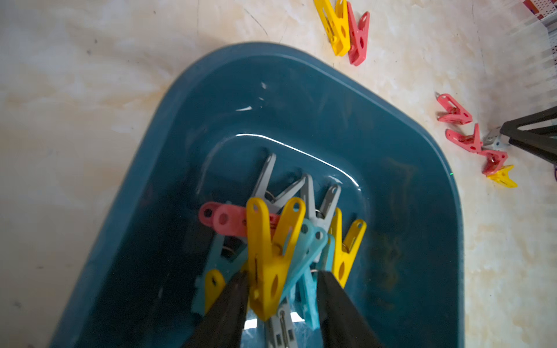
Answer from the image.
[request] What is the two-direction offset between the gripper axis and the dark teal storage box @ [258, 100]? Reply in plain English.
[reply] Move the gripper 13 millimeters to the left and 72 millimeters up.
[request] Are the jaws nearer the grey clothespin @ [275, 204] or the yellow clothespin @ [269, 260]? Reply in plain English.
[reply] My pick is the yellow clothespin.
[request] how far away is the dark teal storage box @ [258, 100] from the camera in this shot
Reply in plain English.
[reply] It's roughly 106 millimeters from the lens.
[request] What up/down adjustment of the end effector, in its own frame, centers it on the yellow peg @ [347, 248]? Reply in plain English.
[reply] The up/down offset of the yellow peg @ [347, 248] from the tool axis, in the tool frame, is 26 millimeters down.
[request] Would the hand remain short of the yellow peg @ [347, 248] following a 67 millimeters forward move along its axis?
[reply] nope
